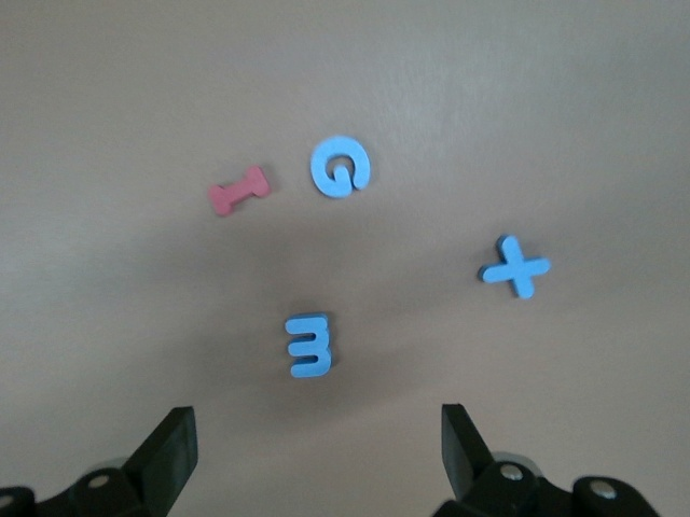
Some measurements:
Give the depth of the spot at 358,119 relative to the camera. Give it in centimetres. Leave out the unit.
22.4

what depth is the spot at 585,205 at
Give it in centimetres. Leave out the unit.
23.4

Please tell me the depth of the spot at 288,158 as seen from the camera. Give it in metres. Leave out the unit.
0.228

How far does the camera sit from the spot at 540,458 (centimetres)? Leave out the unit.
26.5

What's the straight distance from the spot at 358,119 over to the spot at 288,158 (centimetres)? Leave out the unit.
4.4

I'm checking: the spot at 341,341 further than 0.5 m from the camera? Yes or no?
No

